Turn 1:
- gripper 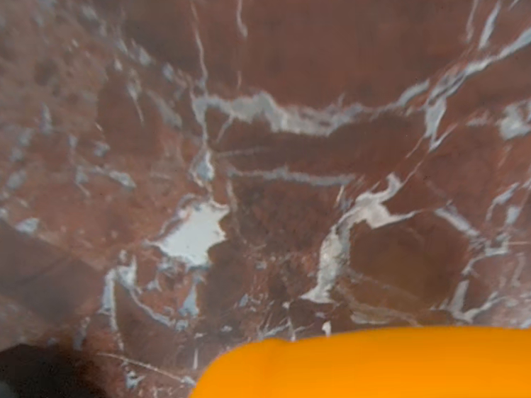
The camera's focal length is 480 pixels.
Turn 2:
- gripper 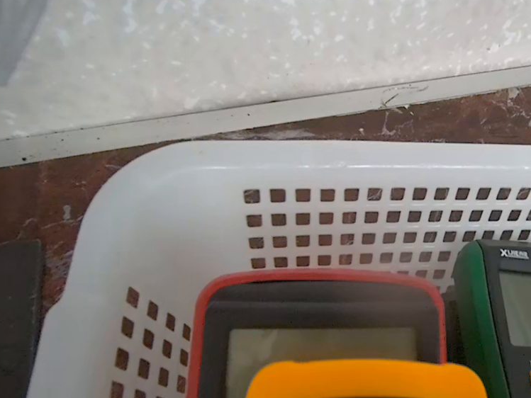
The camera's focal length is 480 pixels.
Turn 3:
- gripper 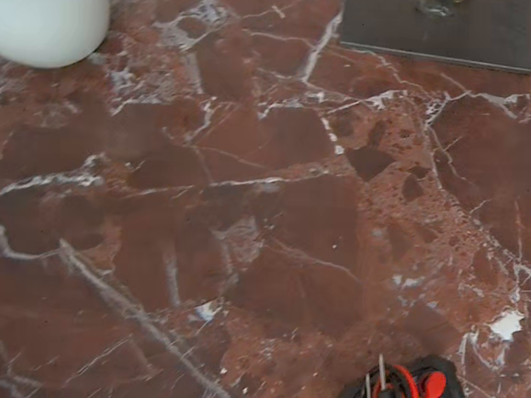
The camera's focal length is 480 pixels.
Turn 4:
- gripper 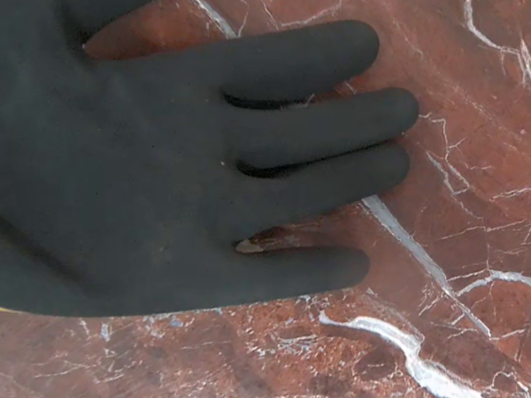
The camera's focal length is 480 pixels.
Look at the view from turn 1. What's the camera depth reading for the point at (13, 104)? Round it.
16 centimeters
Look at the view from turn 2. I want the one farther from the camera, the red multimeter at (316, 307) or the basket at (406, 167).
the basket
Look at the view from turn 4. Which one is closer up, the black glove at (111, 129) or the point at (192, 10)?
the black glove at (111, 129)
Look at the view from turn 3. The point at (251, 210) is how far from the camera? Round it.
31 centimeters
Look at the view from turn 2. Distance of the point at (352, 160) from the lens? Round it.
20 centimeters
